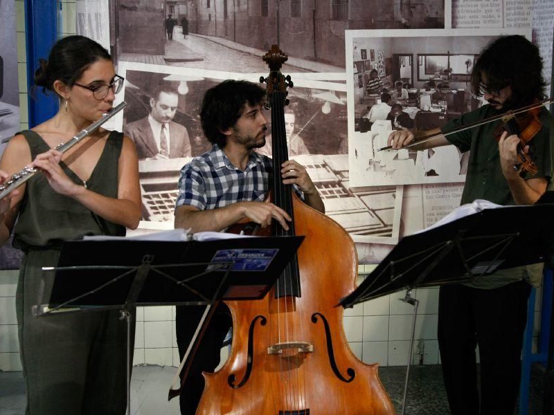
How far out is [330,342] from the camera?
6.91ft

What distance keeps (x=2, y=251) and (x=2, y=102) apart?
2.86 ft

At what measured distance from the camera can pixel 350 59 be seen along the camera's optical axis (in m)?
3.55

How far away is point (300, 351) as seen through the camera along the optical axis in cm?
207

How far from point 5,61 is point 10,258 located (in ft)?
3.76

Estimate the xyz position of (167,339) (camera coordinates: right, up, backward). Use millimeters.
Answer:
(-692, -842, -3758)

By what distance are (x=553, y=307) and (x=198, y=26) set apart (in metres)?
2.41

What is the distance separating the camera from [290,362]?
6.80 ft

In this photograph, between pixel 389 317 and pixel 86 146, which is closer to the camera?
pixel 86 146

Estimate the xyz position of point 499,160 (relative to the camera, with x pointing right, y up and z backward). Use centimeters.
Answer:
(93, 20, -246)

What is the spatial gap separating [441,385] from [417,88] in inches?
72.2

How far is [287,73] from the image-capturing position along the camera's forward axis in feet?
11.6

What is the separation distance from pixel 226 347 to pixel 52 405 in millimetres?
1954

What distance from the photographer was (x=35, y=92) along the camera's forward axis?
10.5 feet

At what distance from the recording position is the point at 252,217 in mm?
2177

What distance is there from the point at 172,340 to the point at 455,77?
2414 millimetres

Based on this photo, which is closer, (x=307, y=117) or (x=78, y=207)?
(x=78, y=207)

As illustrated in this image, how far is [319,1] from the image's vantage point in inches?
138

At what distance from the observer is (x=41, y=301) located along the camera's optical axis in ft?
6.41

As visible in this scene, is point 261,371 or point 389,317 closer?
point 261,371

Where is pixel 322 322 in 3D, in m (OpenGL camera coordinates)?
(0.17, -0.42, -2.15)
